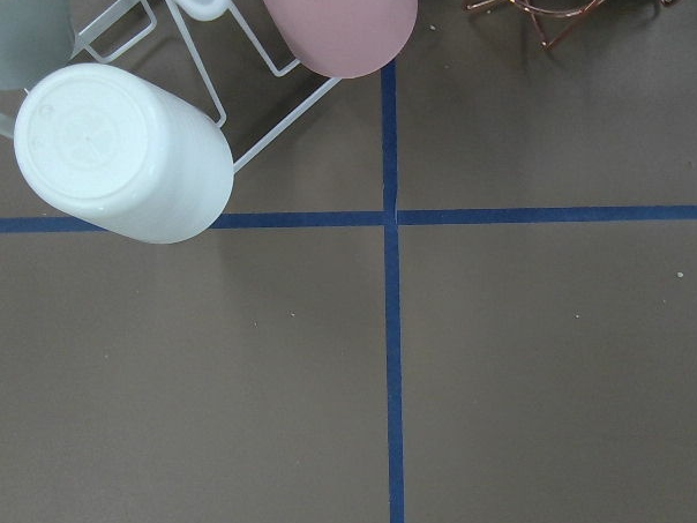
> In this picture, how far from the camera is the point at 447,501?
Approximately 0.362 m.
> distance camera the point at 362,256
Approximately 0.360 m.
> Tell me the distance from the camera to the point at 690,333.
Approximately 0.364 m.
